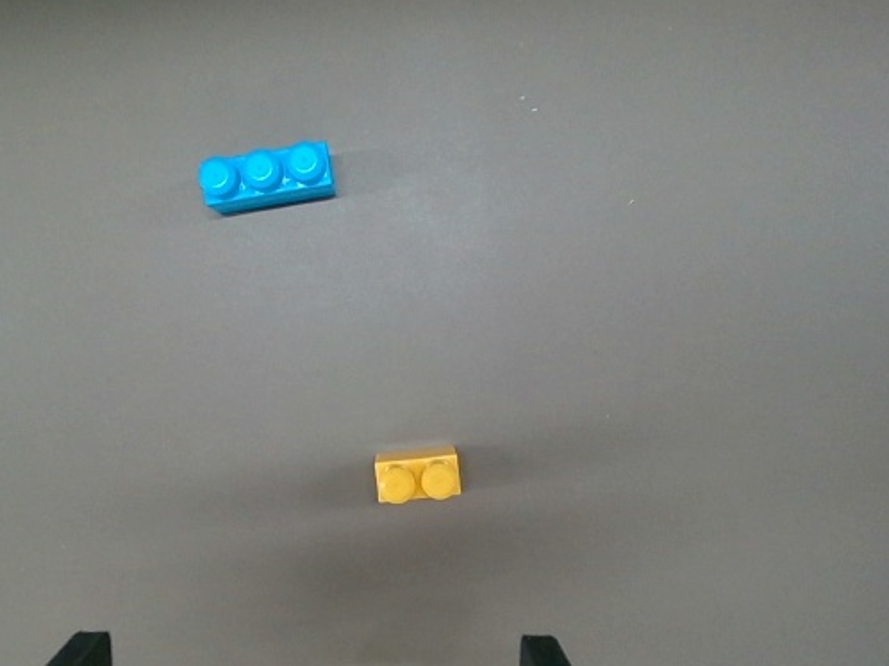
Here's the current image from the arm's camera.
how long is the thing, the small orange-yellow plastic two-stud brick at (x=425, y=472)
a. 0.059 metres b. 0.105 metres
a.
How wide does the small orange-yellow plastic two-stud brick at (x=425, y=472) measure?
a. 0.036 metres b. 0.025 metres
a.
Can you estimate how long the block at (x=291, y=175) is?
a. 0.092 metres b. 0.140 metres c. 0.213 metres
a.
